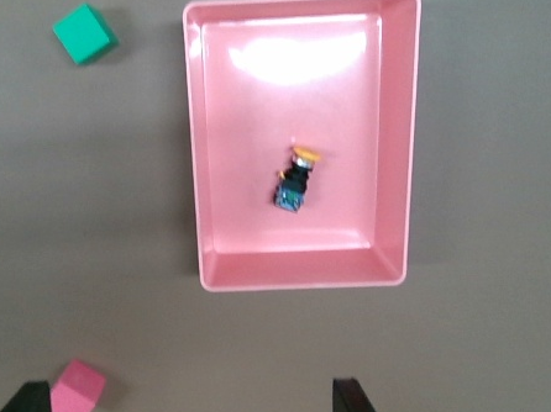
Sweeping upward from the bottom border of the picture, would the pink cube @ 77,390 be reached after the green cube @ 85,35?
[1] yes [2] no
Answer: 2
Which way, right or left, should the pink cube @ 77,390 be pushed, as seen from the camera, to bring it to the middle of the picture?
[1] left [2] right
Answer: 2
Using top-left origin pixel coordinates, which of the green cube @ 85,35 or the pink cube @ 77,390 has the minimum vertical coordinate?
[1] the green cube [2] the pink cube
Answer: 1
